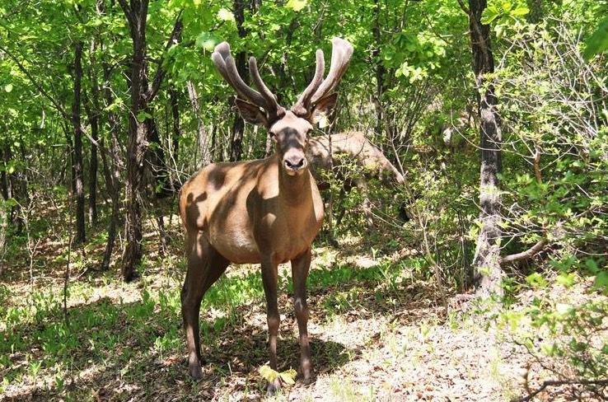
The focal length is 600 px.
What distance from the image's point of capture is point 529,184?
4.42 metres

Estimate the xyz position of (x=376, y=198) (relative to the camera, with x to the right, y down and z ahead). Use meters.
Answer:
(1.12, -0.03, 9.23)

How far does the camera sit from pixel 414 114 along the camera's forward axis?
9.93m

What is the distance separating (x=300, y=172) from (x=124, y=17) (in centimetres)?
813

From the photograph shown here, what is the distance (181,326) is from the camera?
8305mm

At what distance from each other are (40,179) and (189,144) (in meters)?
4.01

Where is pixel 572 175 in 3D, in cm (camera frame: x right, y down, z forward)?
(173, -16, 388)

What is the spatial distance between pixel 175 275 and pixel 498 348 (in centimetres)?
640

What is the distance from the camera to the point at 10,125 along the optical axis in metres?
16.0

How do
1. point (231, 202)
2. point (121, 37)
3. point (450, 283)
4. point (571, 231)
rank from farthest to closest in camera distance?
point (121, 37) → point (450, 283) → point (231, 202) → point (571, 231)

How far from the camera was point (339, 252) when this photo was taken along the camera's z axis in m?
11.5

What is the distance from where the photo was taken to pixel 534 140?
563 cm

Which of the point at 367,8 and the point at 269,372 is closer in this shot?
the point at 269,372

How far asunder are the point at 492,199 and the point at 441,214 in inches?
30.0

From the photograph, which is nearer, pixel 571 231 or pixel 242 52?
pixel 571 231

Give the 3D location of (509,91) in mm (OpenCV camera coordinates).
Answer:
(2073, -1101, 6066)

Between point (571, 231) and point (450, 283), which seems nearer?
point (571, 231)

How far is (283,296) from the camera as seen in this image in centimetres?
909

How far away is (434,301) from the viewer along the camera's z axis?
7.73 m

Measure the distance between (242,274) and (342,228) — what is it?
2.89 metres

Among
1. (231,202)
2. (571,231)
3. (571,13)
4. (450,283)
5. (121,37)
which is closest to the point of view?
(571,231)

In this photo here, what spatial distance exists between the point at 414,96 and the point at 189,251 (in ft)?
18.0

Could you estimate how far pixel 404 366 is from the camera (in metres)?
5.88
